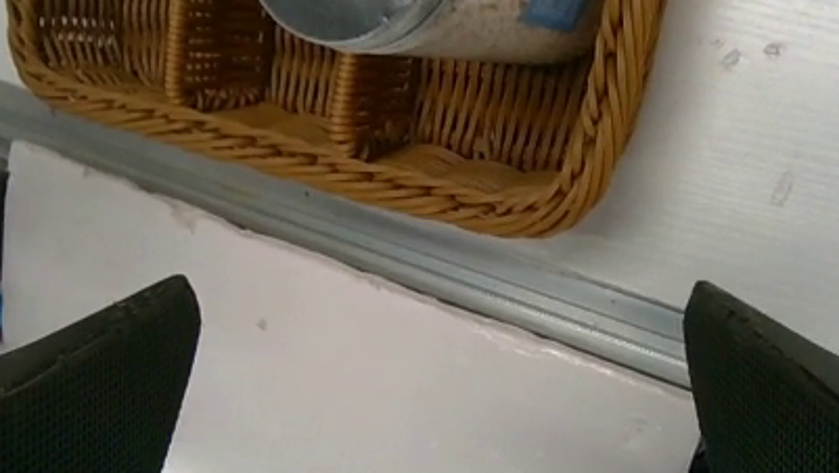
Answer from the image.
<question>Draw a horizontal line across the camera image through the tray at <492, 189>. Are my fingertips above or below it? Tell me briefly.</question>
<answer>The fingertips appear below the tray at <492, 189> in the camera image.</answer>
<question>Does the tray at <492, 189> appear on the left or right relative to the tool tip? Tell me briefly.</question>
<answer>The tray at <492, 189>? right.</answer>
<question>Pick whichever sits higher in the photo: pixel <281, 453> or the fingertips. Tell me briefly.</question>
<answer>In the photo, the fingertips appear higher than pixel <281, 453>.</answer>
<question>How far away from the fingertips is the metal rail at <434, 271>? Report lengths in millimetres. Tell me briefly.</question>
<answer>223 millimetres from the fingertips.</answer>
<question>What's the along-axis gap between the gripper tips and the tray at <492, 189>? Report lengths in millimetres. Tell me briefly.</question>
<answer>113 millimetres in the pointing direction.</answer>
